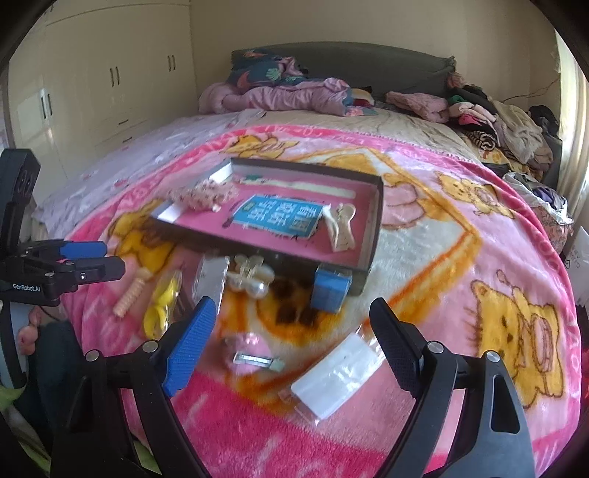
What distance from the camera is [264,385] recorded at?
16.3 centimetres

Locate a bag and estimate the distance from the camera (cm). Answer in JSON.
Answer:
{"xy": [162, 309], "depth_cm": 19.1}

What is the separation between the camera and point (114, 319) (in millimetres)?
201

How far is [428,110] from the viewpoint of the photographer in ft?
3.69

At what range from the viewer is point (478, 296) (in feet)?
0.64

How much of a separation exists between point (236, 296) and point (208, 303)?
0.12m

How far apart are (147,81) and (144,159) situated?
1997 mm

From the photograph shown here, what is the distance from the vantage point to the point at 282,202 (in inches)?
14.01

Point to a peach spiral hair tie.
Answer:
(128, 295)

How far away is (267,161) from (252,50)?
177.3 cm

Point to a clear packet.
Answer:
[331,382]

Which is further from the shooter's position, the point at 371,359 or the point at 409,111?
the point at 409,111

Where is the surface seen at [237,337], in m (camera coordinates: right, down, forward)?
(-0.044, 0.077, 0.167)

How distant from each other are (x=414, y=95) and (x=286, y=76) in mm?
930

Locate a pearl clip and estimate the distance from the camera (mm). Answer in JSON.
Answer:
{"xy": [250, 278], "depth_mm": 216}

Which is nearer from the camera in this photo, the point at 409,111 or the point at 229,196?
the point at 229,196

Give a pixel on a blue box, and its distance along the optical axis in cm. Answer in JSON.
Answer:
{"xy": [330, 289], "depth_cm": 18.7}

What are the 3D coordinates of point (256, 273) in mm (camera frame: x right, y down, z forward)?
(-35, 31, 220)

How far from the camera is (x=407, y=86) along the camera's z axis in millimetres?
1365

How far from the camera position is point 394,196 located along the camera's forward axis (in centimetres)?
37.7

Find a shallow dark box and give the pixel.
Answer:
(364, 254)

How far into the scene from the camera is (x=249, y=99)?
49.44 inches
